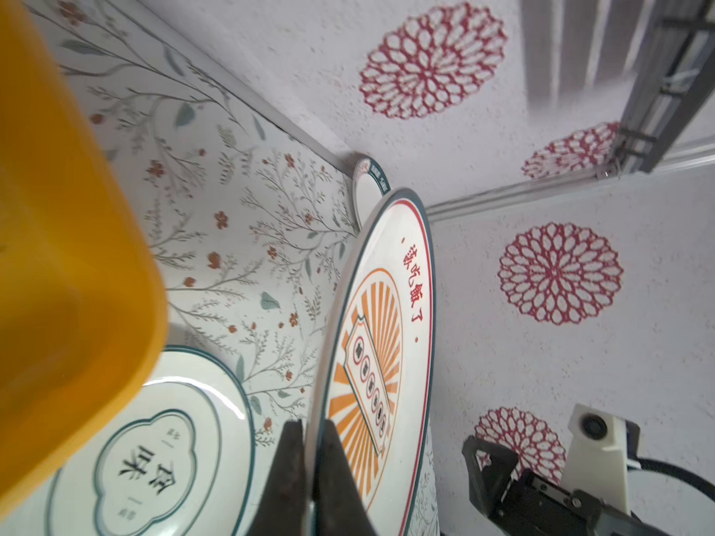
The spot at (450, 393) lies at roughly 0.805 metres from the camera.
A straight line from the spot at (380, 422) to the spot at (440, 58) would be 0.392 metres long.
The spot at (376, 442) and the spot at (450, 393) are 0.704 metres apart.
